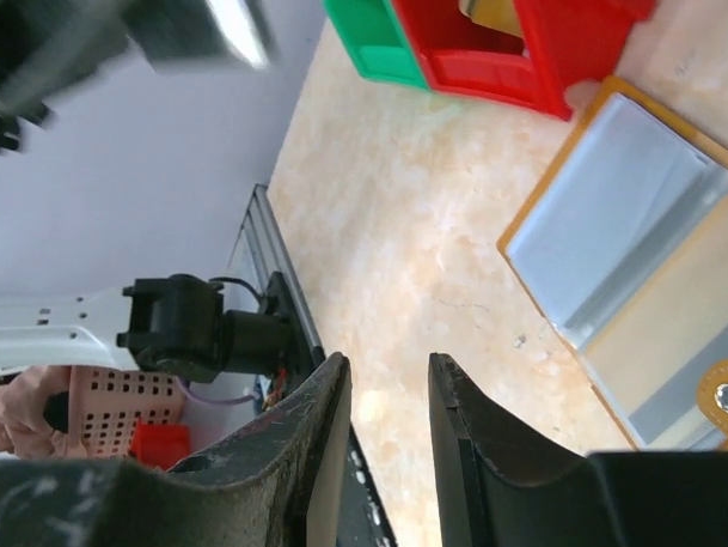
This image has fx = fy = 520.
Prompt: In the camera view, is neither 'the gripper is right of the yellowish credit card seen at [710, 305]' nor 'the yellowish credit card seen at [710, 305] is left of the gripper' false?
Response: No

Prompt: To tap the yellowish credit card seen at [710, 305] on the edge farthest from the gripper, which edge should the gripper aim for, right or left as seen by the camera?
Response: Right

